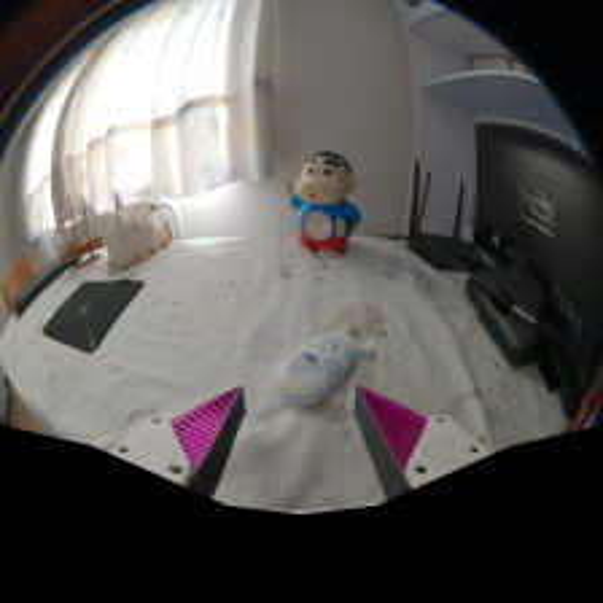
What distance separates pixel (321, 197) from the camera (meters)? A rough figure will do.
It's roughly 0.42 meters from the lens.
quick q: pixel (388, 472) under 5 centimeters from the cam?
no
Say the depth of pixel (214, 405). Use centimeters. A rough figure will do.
The camera is 12 centimeters from pixel (214, 405).
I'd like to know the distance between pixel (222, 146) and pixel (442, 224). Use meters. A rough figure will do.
I'd say 0.82 meters.
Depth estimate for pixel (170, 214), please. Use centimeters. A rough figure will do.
It's roughly 74 centimeters from the lens.
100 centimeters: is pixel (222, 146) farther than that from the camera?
no
